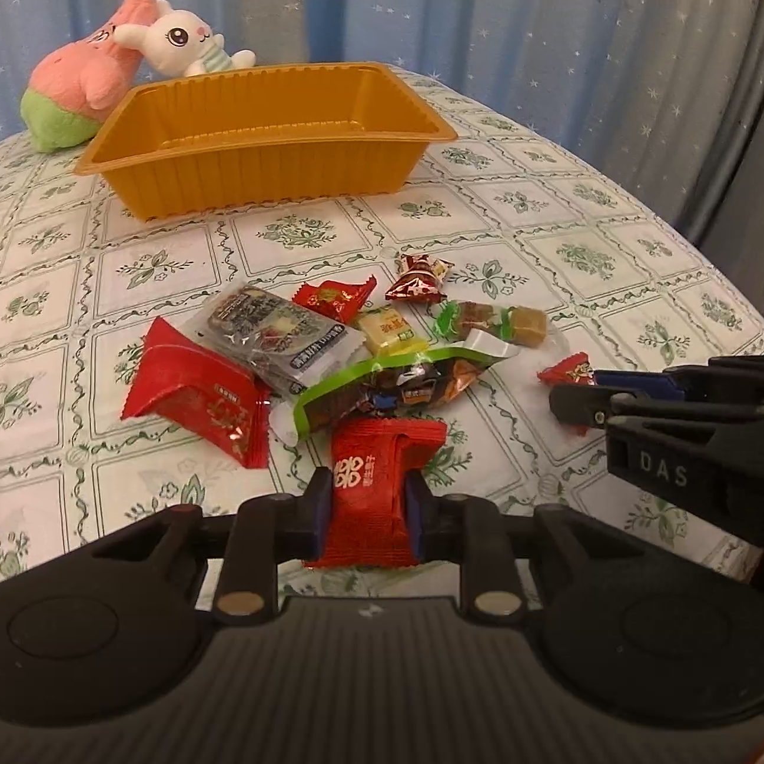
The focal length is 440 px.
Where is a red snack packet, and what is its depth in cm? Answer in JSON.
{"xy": [376, 493], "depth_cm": 13.7}
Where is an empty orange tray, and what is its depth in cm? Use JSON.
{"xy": [269, 140], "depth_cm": 24.7}
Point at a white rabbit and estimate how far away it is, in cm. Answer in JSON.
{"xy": [181, 40], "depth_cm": 38.2}
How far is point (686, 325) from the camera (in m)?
0.26
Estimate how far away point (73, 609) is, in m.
0.05
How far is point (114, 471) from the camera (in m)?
0.17
